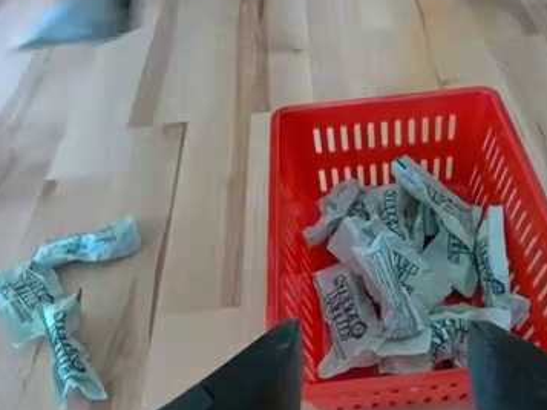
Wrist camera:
- In the left-right direction, how far is the red tray @ <339, 141> from the fingers? [inches] Count right as positive.
= -0.5
- How far from the tips of my gripper is the pale sachet @ <111, 244>? [inches]
= 8.2
- Looking down the gripper's axis, how far ahead of the tips is the red tray @ <339, 141>? [inches]
= 6.7
